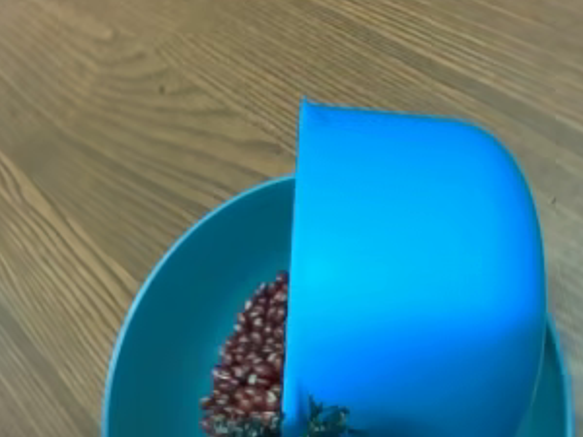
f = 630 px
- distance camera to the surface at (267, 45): 16.3 in
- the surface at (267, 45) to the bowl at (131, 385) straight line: 9.7 in
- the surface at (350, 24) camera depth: 15.5 in
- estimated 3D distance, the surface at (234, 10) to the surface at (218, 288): 9.3 in
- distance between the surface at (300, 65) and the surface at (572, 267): 8.0 in
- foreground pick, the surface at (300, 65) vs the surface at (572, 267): the surface at (572, 267)
